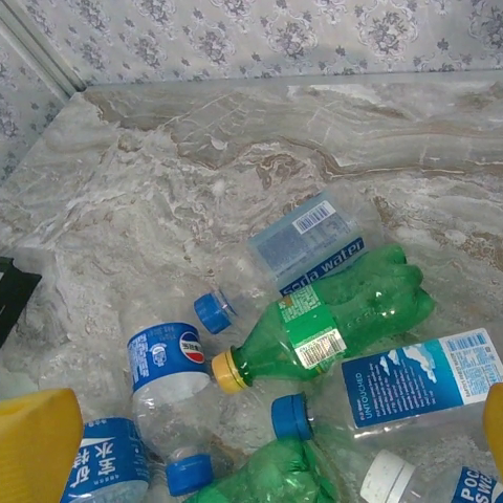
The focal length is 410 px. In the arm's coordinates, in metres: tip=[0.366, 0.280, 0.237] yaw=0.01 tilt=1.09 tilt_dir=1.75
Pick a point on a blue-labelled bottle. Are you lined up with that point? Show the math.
Blue-labelled bottle: at (166, 356)
Going straight down, the gripper lands at: (379, 484)
Error right in the picture ≈ -0.137 m
Error up in the picture ≈ 0.086 m
Picture right, in the arm's axes = (cos(yaw), sin(yaw)) = (cos(0.01), sin(0.01)) = (1.000, 0.010)
Picture up, in the arm's axes = (-sin(yaw), cos(yaw)) = (-0.010, 1.000)
Move = error right × picture right + error up × picture up = -0.137 × (1.000, 0.010) + 0.086 × (-0.010, 1.000) = (-0.138, 0.085) m
New position = tip + move = (0.366, 0.280) + (-0.138, 0.085) = (0.228, 0.365) m
Length of the move = √((-0.138)² + 0.085²) = 0.162 m
Lined up (within 0.02 m)? 0.162 ≥ 0.02, so no
